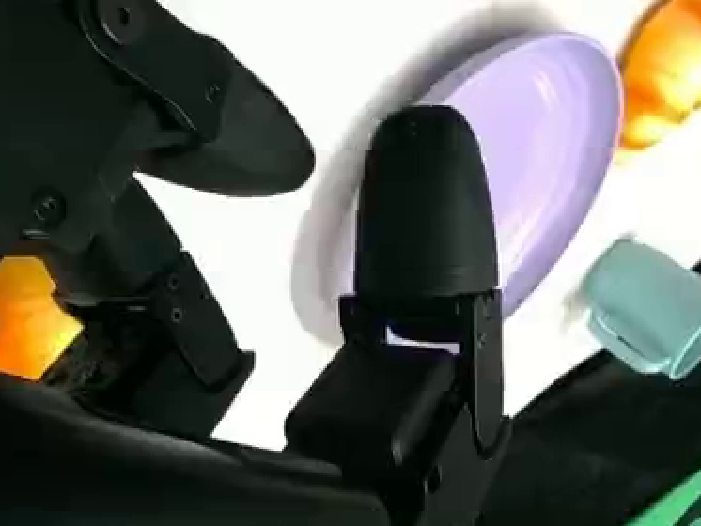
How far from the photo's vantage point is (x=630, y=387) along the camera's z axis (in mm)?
1035

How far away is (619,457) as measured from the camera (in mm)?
972

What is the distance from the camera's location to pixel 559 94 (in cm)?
38.0

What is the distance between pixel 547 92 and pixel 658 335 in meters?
0.235

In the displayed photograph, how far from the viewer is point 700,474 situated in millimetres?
976

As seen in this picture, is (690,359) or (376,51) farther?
(690,359)

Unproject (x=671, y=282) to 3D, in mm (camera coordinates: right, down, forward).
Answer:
(238, 14, 531)

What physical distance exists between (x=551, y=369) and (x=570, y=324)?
0.176 ft

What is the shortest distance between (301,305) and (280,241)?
0.045 meters

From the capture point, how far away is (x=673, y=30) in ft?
1.279

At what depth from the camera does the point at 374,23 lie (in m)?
0.284

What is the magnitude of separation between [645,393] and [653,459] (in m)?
0.103

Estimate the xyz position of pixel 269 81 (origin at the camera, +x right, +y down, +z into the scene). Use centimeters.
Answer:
(-2.8, -6.3, 26.7)

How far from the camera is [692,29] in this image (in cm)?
38.7

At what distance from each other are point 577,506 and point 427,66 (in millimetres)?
791

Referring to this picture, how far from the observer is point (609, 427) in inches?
39.36

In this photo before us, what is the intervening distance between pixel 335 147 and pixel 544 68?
0.121 metres

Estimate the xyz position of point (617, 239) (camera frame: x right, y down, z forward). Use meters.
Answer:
(0.208, -0.018, 0.564)

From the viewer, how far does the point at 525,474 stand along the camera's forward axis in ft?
3.185
